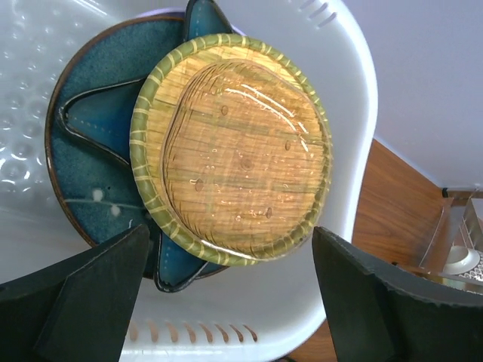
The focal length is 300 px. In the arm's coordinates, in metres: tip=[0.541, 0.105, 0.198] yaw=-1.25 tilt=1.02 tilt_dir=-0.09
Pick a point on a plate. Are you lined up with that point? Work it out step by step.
Plate: at (235, 151)
Spot straight below the gripper: (182, 223)
Error right in the image: about 0.047 m
Error up in the image: about 0.055 m
Image right, in the arm's axes = (cos(yaw), sin(yaw)) = (cos(-1.25), sin(-1.25)) = (0.315, -0.949)
Image up, in the arm's axes = (-sin(yaw), cos(yaw)) = (0.949, 0.315)
Move = error right * image right + error up * image up = 0.047 * (0.315, -0.949) + 0.055 * (0.949, 0.315) = (0.067, -0.027) m
Goal = tip + move = (0.541, 0.105) + (0.067, -0.027) = (0.608, 0.078) m
Length of the move = sqrt(0.067^2 + (-0.027)^2) = 0.072 m
Lined up (within 0.02 m)? 0.072 >= 0.02, so no
